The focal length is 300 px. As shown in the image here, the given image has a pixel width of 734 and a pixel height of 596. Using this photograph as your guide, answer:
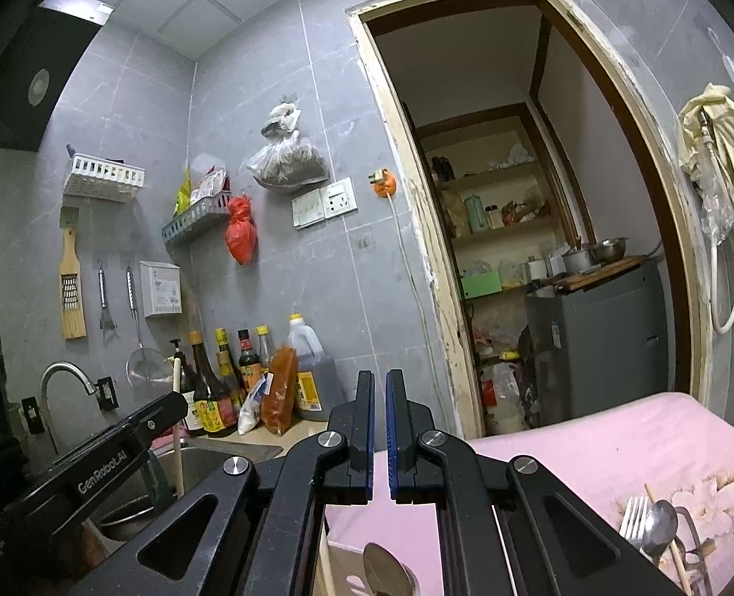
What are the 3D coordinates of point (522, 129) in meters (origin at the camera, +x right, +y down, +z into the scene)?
(1.077, -1.185, 1.659)

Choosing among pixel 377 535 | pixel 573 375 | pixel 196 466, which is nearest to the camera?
pixel 377 535

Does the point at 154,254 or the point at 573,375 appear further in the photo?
the point at 573,375

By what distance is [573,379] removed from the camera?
84.0 centimetres

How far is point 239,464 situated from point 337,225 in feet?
2.26

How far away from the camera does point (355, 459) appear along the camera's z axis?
75mm

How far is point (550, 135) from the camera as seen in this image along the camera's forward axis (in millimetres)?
1446

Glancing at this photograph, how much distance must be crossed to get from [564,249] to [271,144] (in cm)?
169.0

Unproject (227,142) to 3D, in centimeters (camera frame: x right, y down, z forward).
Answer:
(-47.9, -53.1, 85.0)

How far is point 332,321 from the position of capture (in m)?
0.73

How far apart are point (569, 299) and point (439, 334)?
55.0 cm

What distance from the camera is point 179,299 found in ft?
2.52

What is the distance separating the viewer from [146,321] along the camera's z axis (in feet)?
2.31

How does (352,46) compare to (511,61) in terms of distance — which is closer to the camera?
(352,46)

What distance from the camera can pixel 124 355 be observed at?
60.9 centimetres

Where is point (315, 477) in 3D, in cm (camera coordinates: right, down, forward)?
(-1.3, 4.5, 6.5)

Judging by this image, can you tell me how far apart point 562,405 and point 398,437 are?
1244 mm

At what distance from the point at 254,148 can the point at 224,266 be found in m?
0.38

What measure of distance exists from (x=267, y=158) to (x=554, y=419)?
1.50 meters

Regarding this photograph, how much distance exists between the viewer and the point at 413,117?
182.5cm

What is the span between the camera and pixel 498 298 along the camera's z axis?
1.83m

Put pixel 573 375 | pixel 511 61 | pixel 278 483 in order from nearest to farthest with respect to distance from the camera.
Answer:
pixel 278 483, pixel 573 375, pixel 511 61
